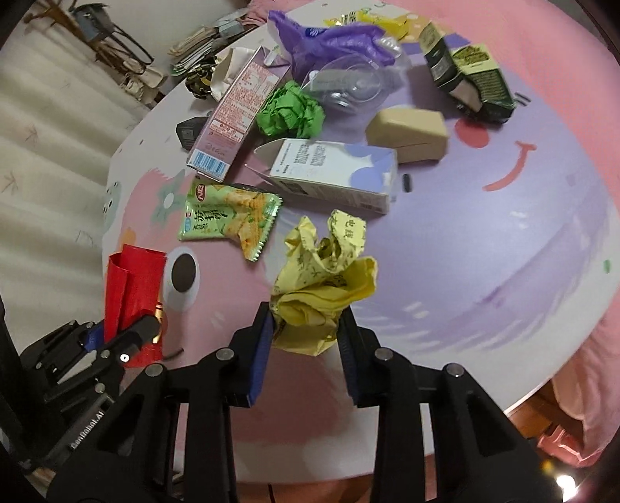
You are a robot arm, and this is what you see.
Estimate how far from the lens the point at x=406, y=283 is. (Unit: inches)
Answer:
Estimated at 5.7 in.
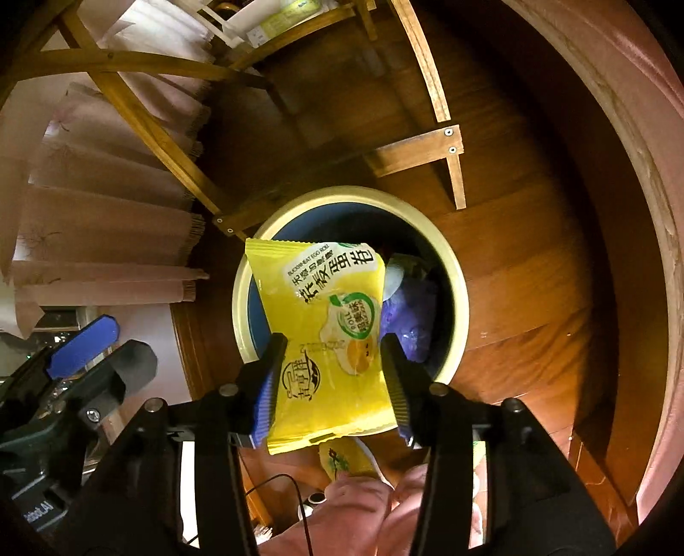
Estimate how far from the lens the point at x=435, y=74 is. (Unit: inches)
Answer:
Estimated at 8.6 in.
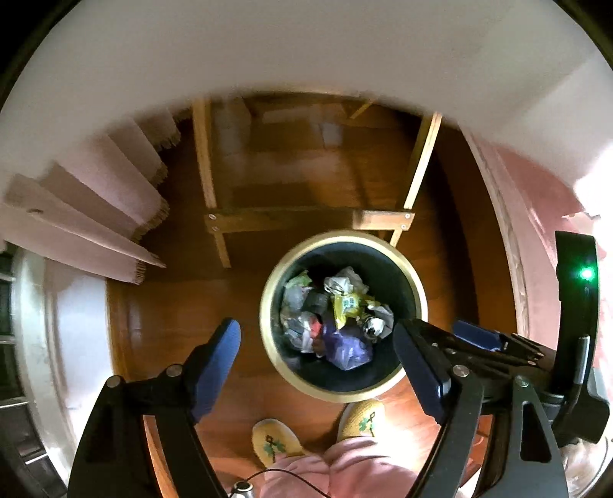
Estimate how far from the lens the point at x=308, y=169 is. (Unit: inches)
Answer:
Estimated at 24.7 in.
